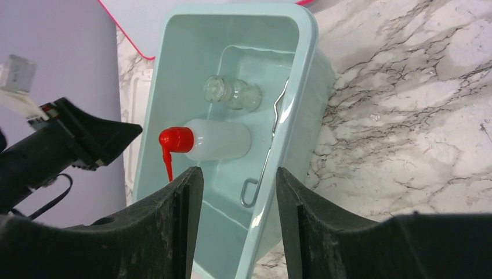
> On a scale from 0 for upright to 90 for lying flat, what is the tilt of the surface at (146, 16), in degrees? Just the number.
45
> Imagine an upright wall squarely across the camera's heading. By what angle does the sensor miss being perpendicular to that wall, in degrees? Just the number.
37
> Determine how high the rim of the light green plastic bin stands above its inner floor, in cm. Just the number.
14.5
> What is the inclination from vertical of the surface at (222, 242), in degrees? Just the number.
2
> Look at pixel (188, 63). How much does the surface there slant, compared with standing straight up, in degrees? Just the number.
1
